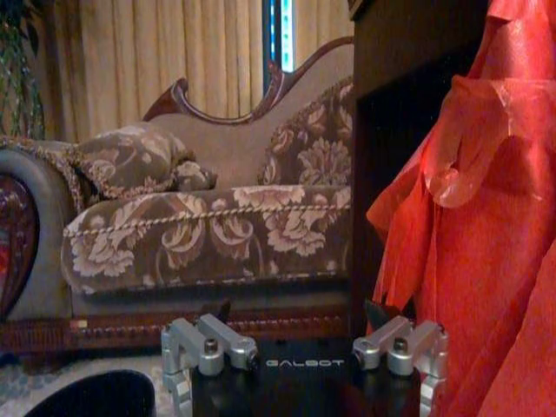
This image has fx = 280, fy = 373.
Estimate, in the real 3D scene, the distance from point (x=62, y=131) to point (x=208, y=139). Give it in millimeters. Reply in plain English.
1568 mm or so.

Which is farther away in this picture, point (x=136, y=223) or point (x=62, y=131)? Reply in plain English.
point (x=62, y=131)

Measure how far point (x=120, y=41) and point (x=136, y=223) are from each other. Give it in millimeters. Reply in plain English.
roughly 1896 mm

